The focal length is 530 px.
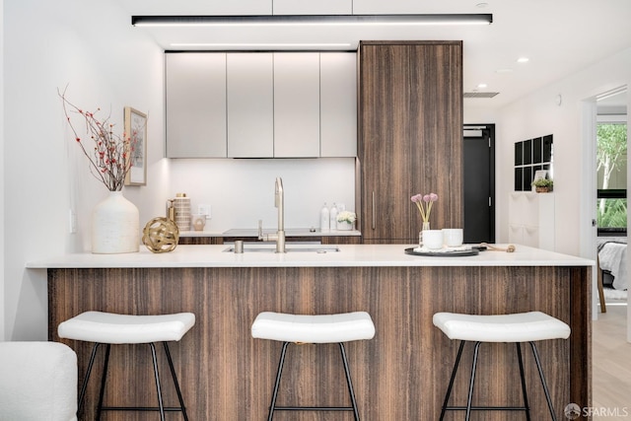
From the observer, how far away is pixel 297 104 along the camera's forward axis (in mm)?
4629

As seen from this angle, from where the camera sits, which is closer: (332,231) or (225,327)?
(225,327)

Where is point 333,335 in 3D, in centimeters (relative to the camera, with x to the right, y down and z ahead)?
(7, 51, 218)

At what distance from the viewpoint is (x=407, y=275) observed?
2.62m

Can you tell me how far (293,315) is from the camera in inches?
100

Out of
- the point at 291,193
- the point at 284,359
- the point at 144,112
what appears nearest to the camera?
the point at 284,359

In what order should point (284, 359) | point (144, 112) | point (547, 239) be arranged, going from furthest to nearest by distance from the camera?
1. point (547, 239)
2. point (144, 112)
3. point (284, 359)

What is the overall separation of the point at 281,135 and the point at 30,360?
3148mm

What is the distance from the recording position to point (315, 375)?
2.59 meters

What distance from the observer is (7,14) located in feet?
7.63

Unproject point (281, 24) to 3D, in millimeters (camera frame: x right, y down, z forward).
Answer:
(-187, -1022, 2932)

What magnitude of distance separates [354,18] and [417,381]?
191cm

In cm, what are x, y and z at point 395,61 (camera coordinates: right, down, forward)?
(64, -119, 429)

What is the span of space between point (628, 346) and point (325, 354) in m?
3.19

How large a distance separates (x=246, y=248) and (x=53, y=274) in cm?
117

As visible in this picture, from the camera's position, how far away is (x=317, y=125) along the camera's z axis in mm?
4629

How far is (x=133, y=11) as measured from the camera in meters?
3.66

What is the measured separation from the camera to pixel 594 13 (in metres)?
3.64

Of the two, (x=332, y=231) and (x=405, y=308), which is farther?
(x=332, y=231)

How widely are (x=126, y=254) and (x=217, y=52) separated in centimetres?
245

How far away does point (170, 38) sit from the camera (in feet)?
14.0

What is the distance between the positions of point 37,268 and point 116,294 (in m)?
0.38

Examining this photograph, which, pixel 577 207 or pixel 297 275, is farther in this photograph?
pixel 577 207
